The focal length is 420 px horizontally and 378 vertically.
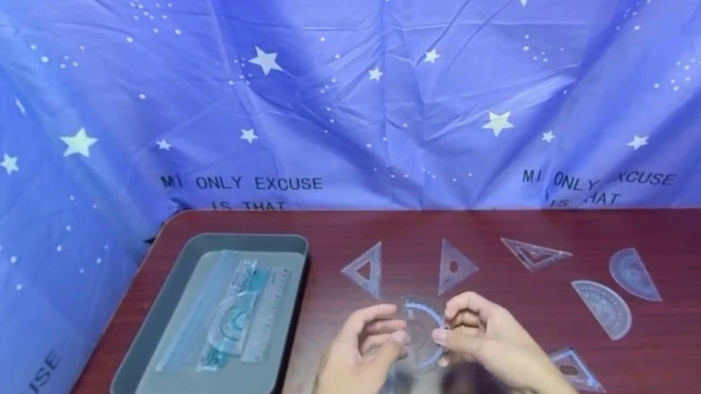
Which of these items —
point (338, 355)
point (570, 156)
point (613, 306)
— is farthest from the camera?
point (570, 156)

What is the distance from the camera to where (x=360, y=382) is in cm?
37.3

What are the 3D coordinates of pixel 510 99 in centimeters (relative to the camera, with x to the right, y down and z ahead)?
(23.0, -15.8, 57.9)

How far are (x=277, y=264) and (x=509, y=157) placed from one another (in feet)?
1.368

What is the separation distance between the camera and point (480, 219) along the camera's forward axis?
0.727m

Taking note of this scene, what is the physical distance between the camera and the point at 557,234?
0.687m

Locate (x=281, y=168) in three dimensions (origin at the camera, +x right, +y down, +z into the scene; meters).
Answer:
(-0.112, -0.053, 0.716)

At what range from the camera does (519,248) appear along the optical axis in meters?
0.658

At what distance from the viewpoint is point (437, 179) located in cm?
69.2

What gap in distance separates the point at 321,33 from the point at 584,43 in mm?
338

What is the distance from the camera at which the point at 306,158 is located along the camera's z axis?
2.297 feet

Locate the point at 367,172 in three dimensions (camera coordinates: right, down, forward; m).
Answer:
(0.029, -0.046, 0.697)

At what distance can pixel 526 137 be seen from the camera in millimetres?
633

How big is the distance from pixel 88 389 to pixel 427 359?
420 mm

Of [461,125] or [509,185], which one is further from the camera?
[509,185]

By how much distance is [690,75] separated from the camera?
0.489 meters

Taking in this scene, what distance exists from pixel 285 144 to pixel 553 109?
0.424 metres

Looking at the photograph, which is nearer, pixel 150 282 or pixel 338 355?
pixel 338 355

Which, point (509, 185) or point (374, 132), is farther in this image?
point (509, 185)

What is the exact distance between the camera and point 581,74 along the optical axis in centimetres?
54.8

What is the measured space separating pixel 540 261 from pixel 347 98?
408 mm

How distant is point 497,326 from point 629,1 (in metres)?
0.460

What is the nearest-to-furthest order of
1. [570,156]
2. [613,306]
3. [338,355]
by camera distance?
[338,355] < [613,306] < [570,156]
